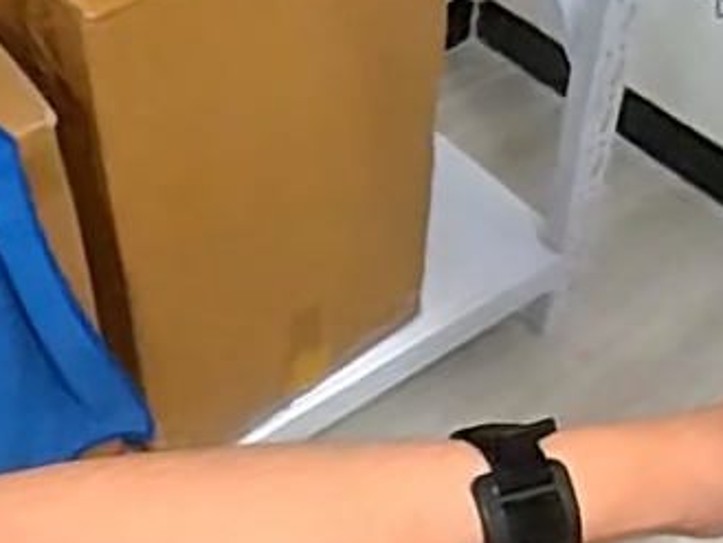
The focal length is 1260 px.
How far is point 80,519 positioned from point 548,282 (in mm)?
1052

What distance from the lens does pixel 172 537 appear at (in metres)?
0.38

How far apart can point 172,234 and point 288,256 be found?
14.9 centimetres

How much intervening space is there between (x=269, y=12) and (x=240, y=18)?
0.03 m

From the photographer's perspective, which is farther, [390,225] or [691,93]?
[691,93]

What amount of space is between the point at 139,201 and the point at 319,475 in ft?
2.02

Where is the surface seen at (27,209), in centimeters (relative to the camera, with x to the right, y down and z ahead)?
(-21.5, -4.0, 79.7)

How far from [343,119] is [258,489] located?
69.2cm

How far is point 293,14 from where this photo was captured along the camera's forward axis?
90.5 centimetres

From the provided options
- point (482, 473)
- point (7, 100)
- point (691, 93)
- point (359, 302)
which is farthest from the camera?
point (691, 93)

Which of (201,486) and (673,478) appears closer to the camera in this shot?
(201,486)

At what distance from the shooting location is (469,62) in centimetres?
187.3

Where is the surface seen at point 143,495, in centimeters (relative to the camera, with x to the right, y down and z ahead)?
(-6.5, 6.7, 37.6)

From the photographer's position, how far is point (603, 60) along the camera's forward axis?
1.19 meters

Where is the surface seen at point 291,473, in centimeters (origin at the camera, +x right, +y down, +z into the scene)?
(-2.2, 6.4, 39.8)

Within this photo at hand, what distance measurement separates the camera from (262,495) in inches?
15.43

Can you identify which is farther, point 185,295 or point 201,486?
point 185,295

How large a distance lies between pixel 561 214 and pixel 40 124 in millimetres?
693

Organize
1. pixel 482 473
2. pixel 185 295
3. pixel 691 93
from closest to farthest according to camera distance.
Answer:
pixel 482 473 → pixel 185 295 → pixel 691 93

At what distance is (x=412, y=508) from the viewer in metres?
0.41

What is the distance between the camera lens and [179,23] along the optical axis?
2.740 ft

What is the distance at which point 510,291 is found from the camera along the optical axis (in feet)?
4.37

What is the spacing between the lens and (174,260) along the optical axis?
1074 millimetres
